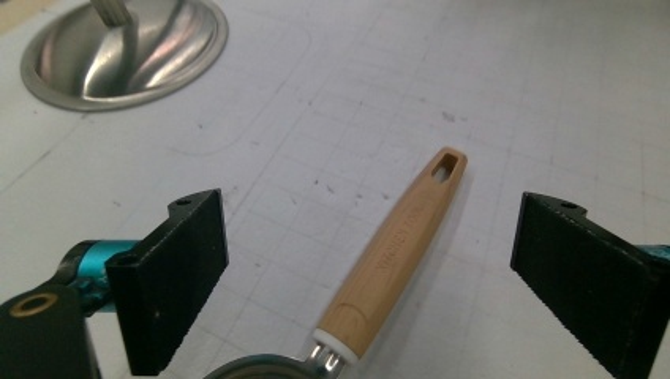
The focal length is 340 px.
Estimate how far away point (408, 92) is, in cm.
23.2
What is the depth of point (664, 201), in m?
0.182
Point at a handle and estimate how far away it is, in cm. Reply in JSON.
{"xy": [365, 297], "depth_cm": 13.6}
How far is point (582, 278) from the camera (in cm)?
7.3
